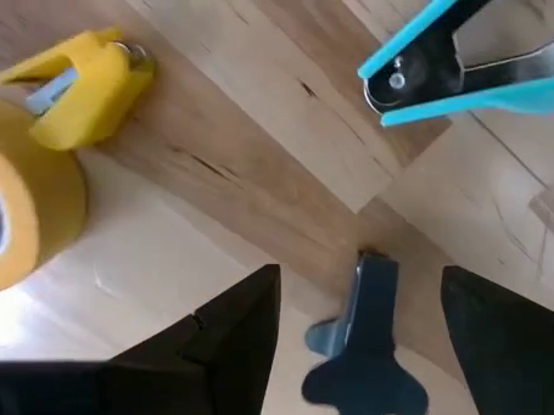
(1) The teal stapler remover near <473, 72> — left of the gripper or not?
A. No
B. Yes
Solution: A. No
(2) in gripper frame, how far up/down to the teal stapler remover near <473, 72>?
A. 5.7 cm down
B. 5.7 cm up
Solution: B. 5.7 cm up
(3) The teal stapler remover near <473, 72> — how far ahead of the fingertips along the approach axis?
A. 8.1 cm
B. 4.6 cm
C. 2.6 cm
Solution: C. 2.6 cm
